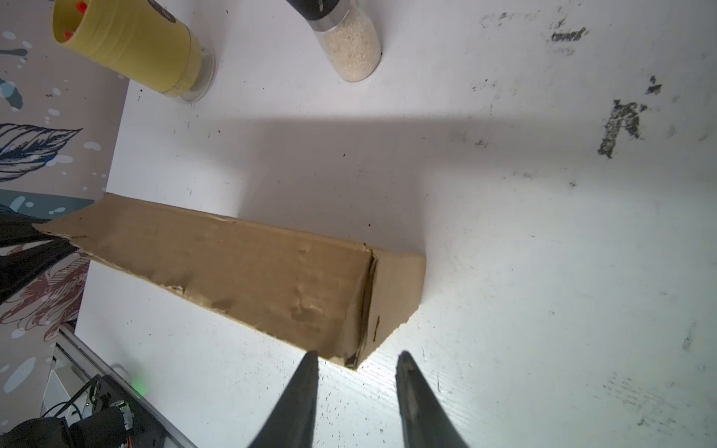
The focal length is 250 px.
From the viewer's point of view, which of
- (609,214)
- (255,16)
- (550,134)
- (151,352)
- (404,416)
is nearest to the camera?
(404,416)

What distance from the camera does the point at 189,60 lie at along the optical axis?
1.282ft

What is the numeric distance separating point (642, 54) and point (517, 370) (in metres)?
0.276

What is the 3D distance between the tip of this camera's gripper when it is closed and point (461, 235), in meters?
0.196

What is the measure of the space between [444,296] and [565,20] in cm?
27.1

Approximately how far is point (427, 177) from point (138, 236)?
24.9cm

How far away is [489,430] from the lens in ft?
0.758

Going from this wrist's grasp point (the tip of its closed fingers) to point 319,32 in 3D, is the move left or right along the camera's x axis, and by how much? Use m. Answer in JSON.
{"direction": "left", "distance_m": 0.037}

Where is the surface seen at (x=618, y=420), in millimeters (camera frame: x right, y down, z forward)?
(206, 148, 198)

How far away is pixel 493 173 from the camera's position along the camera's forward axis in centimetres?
24.9

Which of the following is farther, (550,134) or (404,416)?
(550,134)

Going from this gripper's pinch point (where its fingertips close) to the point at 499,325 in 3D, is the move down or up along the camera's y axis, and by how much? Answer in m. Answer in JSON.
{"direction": "down", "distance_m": 0.042}

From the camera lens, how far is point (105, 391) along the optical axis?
1.512 feet

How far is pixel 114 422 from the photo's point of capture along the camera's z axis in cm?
40.3

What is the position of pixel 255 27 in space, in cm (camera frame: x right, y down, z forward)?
(-16.3, -28.9, 40.3)

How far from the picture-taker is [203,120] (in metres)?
0.434

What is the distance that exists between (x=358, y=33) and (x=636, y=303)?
336 mm

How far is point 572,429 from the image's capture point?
0.208 meters

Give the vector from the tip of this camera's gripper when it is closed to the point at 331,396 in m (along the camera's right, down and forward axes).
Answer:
(-0.029, 0.143, 0.201)

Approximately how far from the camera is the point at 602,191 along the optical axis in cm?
21.4

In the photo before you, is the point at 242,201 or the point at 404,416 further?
the point at 242,201

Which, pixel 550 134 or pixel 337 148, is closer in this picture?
pixel 550 134

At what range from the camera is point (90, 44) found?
1.027 ft

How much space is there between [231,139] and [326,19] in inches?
9.70

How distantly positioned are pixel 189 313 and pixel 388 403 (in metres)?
0.335

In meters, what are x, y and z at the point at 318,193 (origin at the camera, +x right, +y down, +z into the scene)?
(-0.051, -0.032, 0.328)

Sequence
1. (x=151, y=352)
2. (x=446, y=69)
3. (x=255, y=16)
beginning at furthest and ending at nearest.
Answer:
(x=151, y=352) > (x=255, y=16) > (x=446, y=69)
